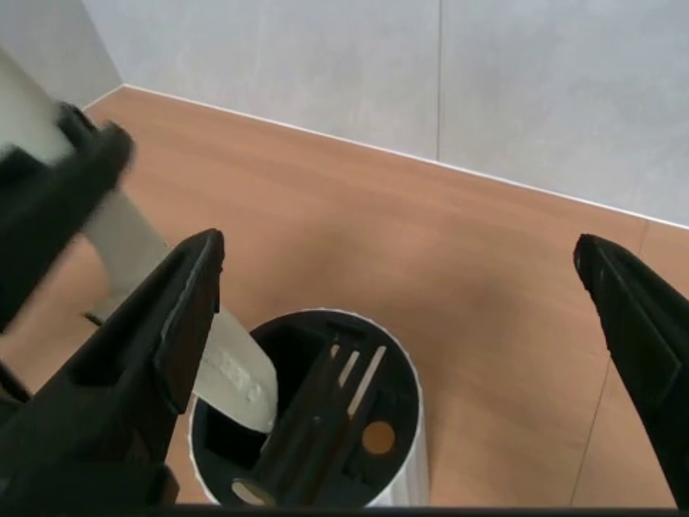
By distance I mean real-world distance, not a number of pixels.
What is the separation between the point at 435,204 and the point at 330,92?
26.0 centimetres

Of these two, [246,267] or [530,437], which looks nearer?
[530,437]

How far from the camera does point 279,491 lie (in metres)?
0.273

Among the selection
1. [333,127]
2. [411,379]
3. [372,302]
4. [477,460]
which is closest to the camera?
[411,379]

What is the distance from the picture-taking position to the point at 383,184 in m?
0.775

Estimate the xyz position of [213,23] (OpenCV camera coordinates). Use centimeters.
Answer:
(-23.0, -41.2, 82.5)

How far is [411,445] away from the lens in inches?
11.03

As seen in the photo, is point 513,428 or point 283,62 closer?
point 513,428

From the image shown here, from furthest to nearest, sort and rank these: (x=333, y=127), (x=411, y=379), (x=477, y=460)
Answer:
(x=333, y=127) > (x=477, y=460) > (x=411, y=379)

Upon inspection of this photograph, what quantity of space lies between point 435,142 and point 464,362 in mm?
366

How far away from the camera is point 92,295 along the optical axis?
2.217ft

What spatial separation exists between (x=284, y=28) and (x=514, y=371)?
2.005 ft

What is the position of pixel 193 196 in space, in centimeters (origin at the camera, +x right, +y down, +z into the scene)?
(-26.9, -11.1, 84.5)

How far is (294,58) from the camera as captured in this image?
2.536 feet

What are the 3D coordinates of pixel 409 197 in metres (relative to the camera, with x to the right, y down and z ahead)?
(0.105, -0.098, 0.747)

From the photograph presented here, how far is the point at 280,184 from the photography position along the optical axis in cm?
82.7

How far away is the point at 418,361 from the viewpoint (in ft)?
1.793

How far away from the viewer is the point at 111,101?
108.7 cm

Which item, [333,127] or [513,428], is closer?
[513,428]

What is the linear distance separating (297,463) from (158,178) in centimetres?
74.1

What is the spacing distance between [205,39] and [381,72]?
1.204 ft

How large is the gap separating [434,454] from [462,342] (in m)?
0.141

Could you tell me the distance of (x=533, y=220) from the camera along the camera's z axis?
2.197 ft
